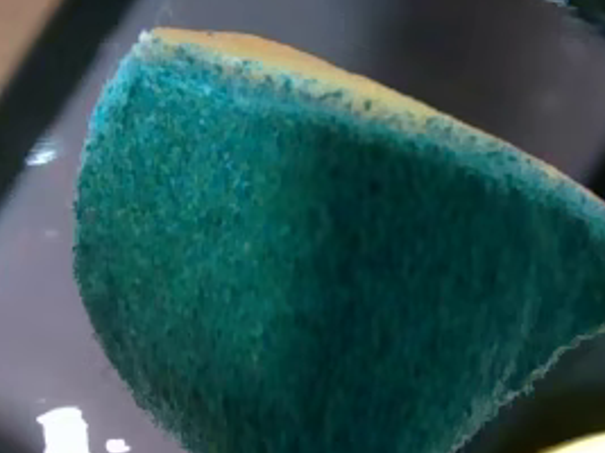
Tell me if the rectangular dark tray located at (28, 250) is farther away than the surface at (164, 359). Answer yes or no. yes
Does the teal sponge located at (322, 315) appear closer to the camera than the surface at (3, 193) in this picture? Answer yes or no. yes
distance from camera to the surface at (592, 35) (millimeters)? 272 mm
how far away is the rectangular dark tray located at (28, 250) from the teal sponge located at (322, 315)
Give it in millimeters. 224 mm
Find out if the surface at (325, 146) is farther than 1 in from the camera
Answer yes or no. yes
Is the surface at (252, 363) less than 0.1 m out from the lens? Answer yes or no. yes
